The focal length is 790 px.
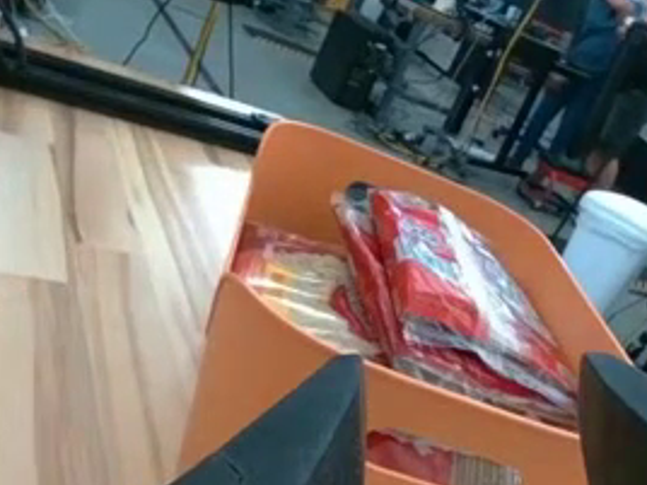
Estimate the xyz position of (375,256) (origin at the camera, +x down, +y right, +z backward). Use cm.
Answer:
(0.7, 2.7, -39.7)

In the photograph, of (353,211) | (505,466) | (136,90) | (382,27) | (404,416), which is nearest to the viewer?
(404,416)

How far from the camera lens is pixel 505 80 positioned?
4387mm

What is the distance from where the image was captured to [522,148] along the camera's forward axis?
4.24 metres

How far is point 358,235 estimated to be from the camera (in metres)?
0.42

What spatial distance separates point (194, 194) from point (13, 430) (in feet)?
1.11

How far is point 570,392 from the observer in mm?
344

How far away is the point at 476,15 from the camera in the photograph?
4.41 metres

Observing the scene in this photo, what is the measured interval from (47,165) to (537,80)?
3.86 meters

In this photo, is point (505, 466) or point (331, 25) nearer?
point (505, 466)

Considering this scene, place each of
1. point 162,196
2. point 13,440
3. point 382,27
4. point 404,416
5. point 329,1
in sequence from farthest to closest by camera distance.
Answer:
point 329,1
point 382,27
point 162,196
point 13,440
point 404,416

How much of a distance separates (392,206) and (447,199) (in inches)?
3.52

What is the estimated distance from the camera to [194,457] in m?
0.31

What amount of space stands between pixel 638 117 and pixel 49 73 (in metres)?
3.54

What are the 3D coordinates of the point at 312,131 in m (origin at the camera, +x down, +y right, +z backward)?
(-0.069, -0.005, -0.494)

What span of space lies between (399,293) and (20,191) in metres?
0.31

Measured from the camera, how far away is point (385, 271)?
0.38m

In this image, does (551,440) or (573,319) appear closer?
(551,440)

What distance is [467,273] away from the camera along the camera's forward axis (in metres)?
0.39

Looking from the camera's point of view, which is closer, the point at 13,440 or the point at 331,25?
the point at 13,440

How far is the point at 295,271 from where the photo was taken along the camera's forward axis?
41.2 cm

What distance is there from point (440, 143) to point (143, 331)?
4.20 metres

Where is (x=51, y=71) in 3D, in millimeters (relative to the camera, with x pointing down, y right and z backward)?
(-157, -245, -745)
